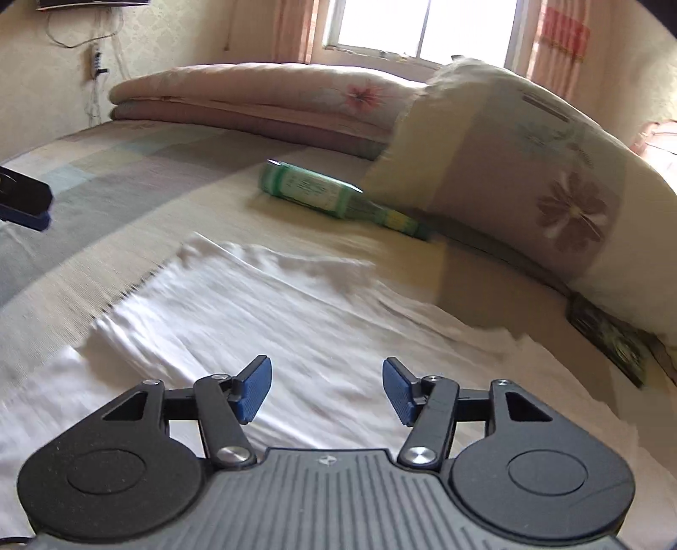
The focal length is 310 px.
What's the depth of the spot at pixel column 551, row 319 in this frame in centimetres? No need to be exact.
31 cm
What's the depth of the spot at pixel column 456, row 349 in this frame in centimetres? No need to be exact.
25 cm
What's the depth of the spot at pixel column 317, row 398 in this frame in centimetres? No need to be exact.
20 cm
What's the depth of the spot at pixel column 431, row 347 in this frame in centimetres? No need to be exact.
25 cm
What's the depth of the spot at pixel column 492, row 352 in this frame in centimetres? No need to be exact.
25 cm
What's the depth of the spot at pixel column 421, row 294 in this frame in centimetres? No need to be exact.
30 cm
